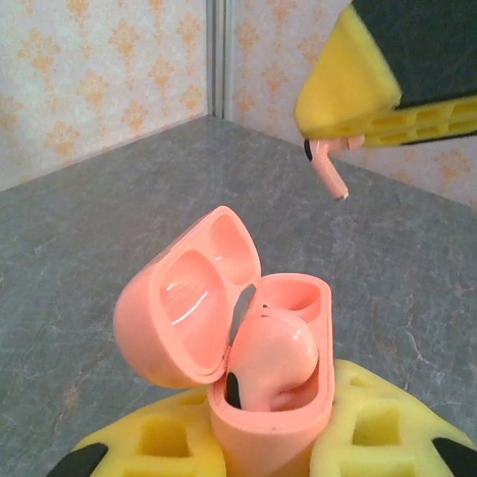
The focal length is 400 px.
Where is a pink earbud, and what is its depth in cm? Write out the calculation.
Position in the image: (273, 354)
Endpoints: (230, 355), (315, 367)
Size in the image = √((315 - 230)² + (367 - 355)²) = 86 px
Real size ≈ 1.4 cm
Distance = focal length × real size / size in the image = 400 × 1.4 / 86 = 6.5 cm
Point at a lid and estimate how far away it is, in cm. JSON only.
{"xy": [190, 340], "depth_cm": 6.5}
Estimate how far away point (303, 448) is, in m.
0.061
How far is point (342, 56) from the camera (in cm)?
12.3
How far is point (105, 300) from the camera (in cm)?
40.6
